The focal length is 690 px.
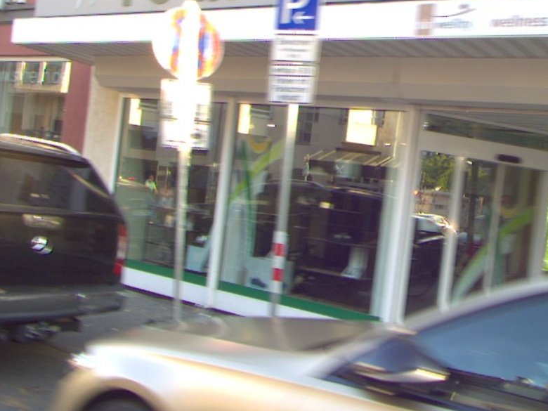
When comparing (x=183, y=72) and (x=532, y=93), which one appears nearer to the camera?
(x=532, y=93)

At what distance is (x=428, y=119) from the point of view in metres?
7.21

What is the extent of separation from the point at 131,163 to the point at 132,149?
0.62ft

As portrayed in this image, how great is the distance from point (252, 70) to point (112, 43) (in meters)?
1.57

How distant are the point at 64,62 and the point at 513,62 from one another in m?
7.23

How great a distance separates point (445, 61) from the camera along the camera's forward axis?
6281mm

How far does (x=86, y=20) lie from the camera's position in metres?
8.35

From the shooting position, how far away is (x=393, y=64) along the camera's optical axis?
261 inches

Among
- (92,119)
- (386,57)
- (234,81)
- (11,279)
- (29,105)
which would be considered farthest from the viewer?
(29,105)

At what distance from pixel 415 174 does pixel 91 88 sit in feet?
17.7

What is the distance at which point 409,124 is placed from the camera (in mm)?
6930

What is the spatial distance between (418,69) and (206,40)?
6.38ft

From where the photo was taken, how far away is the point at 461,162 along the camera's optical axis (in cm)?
703

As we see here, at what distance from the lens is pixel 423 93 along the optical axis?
6467 millimetres

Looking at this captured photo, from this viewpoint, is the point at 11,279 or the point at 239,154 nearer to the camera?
the point at 11,279

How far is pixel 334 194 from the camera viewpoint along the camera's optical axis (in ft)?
47.6

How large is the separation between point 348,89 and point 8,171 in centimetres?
329

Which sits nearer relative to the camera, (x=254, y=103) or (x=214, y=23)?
(x=214, y=23)

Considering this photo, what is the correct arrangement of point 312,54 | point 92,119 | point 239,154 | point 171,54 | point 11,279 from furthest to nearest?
point 92,119 > point 239,154 > point 171,54 > point 312,54 > point 11,279

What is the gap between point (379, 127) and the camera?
1289 cm

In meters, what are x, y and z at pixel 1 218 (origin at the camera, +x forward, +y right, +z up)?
(4.96, -1.79, -0.08)

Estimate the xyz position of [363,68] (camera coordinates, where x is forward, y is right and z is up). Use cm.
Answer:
(687, 91, 131)

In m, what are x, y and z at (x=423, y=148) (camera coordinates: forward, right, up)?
(6.96, 1.53, 0.56)
